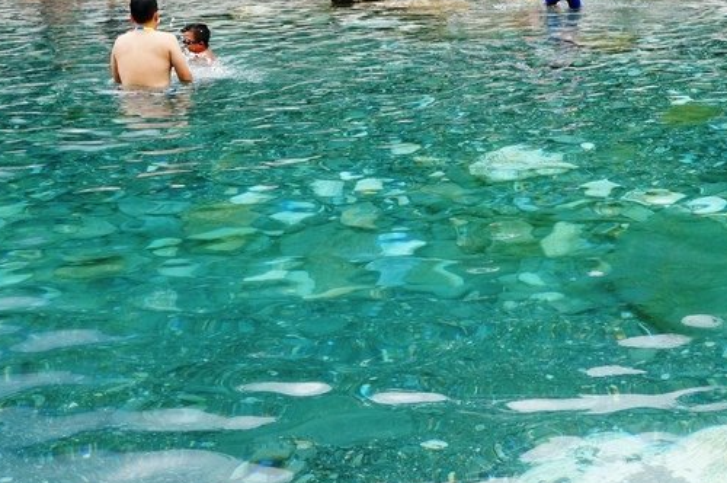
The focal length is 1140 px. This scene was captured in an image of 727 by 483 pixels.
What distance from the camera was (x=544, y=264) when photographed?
437cm

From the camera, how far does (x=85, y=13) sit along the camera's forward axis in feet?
43.1

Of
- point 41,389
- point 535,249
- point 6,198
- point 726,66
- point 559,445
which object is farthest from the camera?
point 726,66

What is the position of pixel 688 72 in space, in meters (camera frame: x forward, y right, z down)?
(8.01, 2.35, -1.23)

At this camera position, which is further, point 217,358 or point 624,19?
point 624,19

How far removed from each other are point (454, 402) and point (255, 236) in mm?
1791

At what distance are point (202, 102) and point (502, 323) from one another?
4488mm

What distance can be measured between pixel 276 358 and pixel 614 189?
7.21ft

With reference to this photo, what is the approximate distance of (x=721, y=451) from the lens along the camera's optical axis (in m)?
2.95

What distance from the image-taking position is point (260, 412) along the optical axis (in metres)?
3.36

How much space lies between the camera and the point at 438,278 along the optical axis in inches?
169

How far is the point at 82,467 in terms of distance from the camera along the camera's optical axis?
3.14 meters

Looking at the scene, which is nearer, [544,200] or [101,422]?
[101,422]

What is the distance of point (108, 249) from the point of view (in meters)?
4.83

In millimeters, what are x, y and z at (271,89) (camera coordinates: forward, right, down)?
(8221, -654, -1091)

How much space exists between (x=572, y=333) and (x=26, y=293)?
205 centimetres

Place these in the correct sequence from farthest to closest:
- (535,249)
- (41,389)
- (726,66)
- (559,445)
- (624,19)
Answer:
1. (624,19)
2. (726,66)
3. (535,249)
4. (41,389)
5. (559,445)

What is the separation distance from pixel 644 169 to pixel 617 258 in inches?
51.8

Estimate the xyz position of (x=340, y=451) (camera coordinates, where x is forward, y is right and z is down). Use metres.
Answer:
(3.11, -0.06, 0.56)

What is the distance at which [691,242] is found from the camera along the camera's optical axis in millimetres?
4495

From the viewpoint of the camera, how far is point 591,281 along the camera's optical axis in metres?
4.18

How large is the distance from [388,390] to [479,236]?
4.68 ft

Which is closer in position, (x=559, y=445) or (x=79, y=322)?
(x=559, y=445)
